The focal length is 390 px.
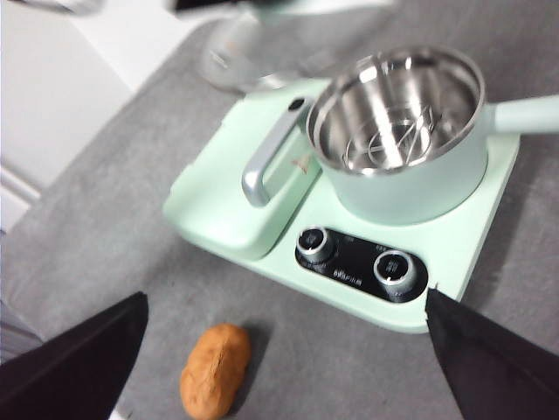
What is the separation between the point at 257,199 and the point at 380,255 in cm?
13.9

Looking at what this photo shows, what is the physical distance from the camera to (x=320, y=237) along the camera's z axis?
38.4 cm

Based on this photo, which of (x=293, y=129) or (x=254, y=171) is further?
(x=293, y=129)

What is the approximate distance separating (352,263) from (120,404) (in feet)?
1.041

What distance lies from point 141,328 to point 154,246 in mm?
495

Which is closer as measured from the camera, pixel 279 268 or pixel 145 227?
pixel 279 268

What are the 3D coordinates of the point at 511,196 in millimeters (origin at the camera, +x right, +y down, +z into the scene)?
(232, -13, 408)

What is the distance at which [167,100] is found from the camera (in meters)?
0.848

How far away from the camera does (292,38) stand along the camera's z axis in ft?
2.577

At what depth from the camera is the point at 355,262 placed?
371 mm

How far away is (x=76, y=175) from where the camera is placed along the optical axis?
813 mm

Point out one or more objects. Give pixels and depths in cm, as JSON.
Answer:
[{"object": "grey table", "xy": [106, 254], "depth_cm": 62.4}, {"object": "potato", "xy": [216, 370], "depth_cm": 38.3}]

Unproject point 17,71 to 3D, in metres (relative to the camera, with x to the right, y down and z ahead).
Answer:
(-0.850, -0.435, 1.247)

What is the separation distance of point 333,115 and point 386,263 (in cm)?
15.3

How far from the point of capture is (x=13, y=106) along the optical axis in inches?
49.53

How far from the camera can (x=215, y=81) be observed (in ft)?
2.654

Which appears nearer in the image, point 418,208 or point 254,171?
point 418,208

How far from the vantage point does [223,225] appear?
43.0cm
